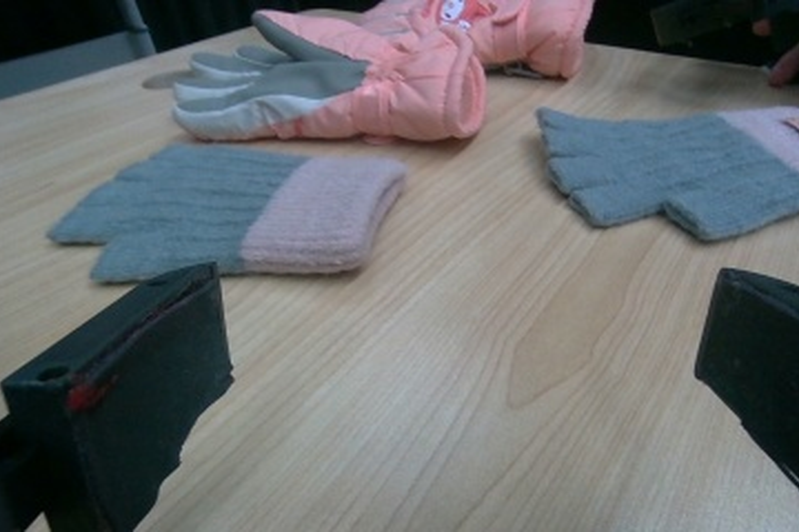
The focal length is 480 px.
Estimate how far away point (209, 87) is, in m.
0.314
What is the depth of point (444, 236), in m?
0.216
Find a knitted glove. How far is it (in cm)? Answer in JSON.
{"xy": [249, 209], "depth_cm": 22.2}
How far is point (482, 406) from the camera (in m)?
0.147
